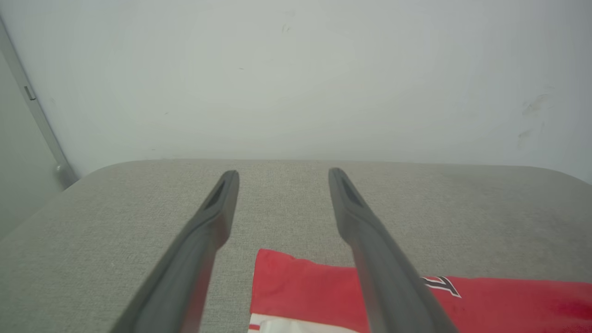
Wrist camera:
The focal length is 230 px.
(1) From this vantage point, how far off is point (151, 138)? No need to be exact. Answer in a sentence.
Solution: From the look of it, point (151, 138) is 661 millimeters from the camera.
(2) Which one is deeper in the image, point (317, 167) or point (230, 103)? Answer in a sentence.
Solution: For point (230, 103) versus point (317, 167), the deeper object is point (230, 103).
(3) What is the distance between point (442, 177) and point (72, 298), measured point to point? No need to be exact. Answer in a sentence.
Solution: Going straight from point (442, 177) to point (72, 298) covers 578 millimeters.
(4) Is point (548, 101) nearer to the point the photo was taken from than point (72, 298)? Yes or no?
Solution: No
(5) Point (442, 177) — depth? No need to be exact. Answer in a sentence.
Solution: The estimated depth of point (442, 177) from the camera is 446 millimeters.
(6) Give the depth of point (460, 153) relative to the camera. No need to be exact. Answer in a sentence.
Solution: Seen from the camera, point (460, 153) lies at a depth of 706 millimeters.
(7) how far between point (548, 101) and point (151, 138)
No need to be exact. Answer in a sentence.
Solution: From point (548, 101) to point (151, 138) it is 1185 millimeters.
